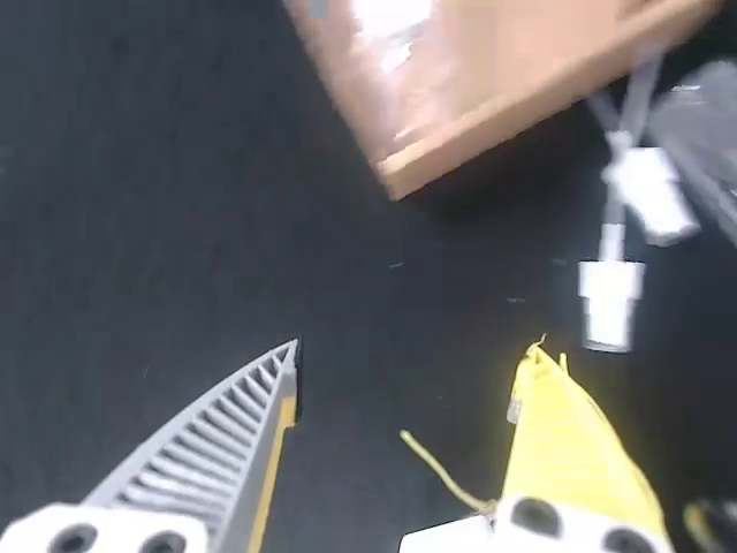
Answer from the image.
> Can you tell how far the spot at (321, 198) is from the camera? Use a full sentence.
The spot at (321, 198) is at a depth of 28.9cm.
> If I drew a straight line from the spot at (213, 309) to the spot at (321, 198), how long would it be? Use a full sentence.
The distance of the spot at (213, 309) from the spot at (321, 198) is about 8.7cm.
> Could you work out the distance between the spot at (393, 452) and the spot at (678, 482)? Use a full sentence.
The spot at (393, 452) and the spot at (678, 482) sit about 13.1cm from each other.
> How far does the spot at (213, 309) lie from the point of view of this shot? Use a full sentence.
The distance from the camera to the spot at (213, 309) is 29.5cm.
